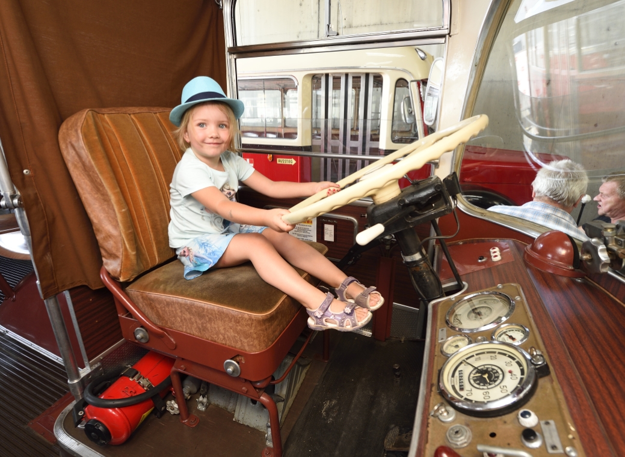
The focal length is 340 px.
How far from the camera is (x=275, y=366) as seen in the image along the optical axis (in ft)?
3.81

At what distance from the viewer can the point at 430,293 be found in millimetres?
1026

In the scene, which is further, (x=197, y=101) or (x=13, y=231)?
(x=13, y=231)

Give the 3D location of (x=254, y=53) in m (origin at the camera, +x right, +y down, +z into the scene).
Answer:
(-0.32, -0.96, 1.86)

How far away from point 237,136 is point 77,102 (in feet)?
2.95

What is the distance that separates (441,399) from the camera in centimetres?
67

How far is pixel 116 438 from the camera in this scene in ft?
4.22

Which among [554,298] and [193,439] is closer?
[554,298]

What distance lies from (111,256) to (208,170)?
19.2 inches

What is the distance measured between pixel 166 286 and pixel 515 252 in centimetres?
125

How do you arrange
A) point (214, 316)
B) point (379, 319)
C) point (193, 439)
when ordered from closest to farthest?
point (214, 316) → point (193, 439) → point (379, 319)

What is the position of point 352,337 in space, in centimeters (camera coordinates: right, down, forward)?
(23, 62, 193)

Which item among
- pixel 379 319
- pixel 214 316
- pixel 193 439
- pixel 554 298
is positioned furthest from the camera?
pixel 379 319

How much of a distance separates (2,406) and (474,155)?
253cm

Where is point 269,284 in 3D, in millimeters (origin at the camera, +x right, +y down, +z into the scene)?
(-152, 201, 1213)

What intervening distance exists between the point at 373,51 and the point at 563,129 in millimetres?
1694

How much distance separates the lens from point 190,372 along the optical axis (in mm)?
1289

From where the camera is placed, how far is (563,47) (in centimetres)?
126

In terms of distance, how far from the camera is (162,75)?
5.38 ft

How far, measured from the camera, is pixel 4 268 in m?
2.81

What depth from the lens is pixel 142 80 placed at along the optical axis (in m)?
1.55

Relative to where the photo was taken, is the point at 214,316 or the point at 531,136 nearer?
the point at 214,316

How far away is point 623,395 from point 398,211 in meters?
0.54
